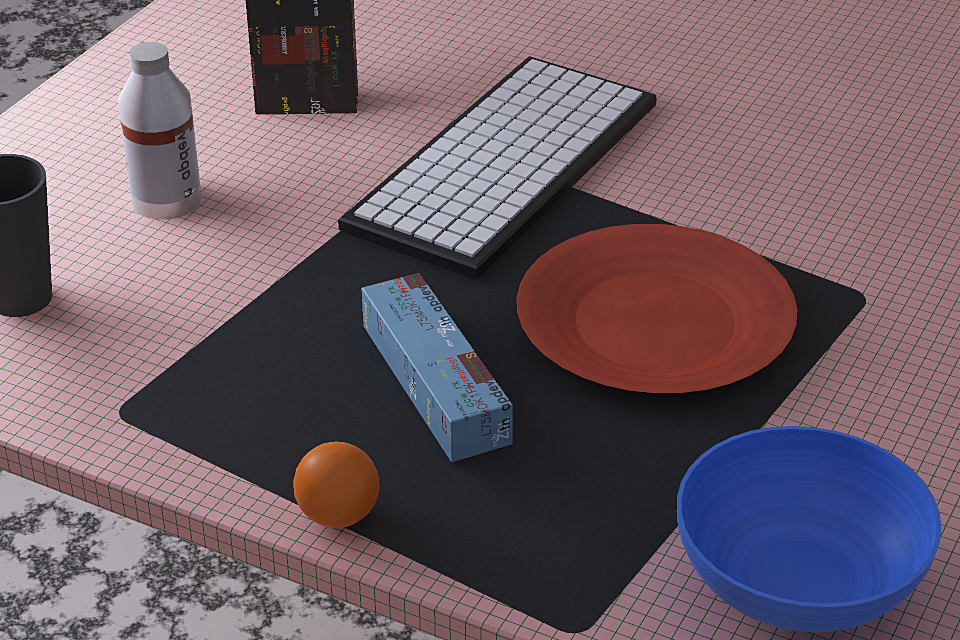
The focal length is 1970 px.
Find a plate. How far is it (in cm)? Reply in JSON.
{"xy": [656, 308], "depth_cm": 149.6}
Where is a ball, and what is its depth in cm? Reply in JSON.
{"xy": [336, 484], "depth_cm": 127.7}
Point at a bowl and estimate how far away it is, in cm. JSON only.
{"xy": [807, 527], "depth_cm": 130.4}
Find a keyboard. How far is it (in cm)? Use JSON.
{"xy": [498, 166], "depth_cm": 162.9}
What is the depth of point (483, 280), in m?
1.532
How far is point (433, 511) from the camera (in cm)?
132.6
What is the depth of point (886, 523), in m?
1.283
